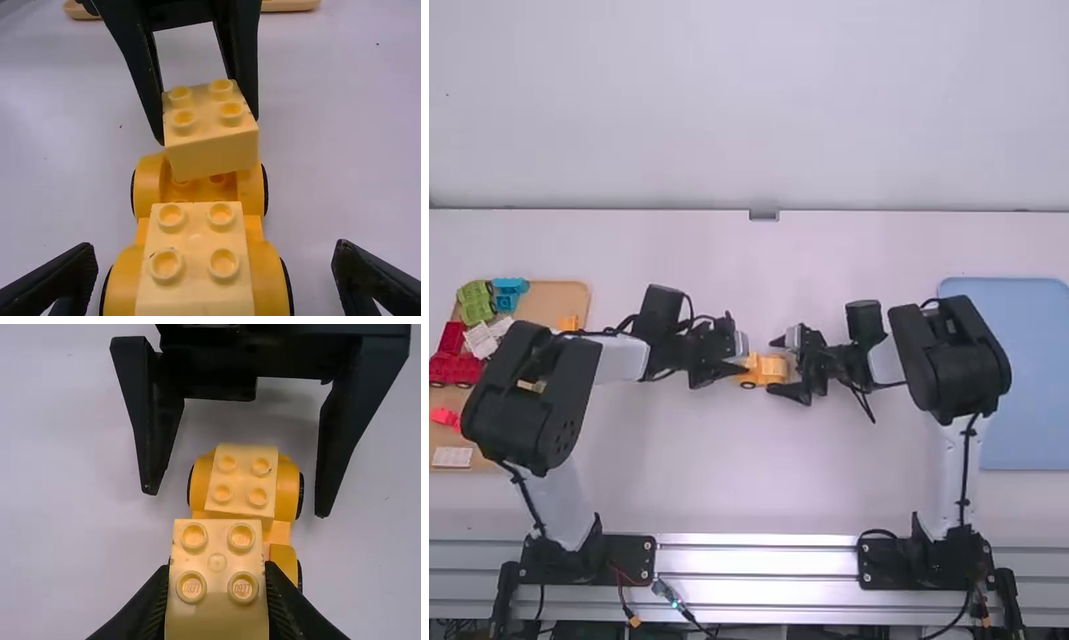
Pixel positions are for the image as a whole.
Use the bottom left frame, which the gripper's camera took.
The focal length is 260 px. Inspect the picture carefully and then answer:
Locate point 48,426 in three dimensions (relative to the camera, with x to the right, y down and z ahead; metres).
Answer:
(-0.138, -0.047, 0.209)

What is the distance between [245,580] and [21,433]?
22.2 centimetres

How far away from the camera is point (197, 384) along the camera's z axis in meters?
0.17

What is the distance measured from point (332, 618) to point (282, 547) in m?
0.05

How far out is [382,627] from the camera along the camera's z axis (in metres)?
0.12

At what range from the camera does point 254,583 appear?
8.3 centimetres

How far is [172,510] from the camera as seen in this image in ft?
0.54

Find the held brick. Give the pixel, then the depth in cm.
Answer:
[218, 587], 8.4 cm

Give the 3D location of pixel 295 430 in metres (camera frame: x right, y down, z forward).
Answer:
(0.057, -0.038, 0.184)

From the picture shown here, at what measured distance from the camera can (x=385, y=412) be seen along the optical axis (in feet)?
0.61

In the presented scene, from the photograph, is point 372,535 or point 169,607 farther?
point 372,535

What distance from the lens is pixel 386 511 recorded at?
0.493ft

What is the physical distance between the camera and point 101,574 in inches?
5.82

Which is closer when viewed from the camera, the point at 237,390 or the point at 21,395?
the point at 237,390

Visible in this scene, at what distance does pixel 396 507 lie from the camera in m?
0.15

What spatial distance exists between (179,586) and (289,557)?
2.15 inches

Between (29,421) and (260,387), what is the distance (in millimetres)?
195

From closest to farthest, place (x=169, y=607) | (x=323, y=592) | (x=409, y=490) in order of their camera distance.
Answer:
1. (x=169, y=607)
2. (x=323, y=592)
3. (x=409, y=490)
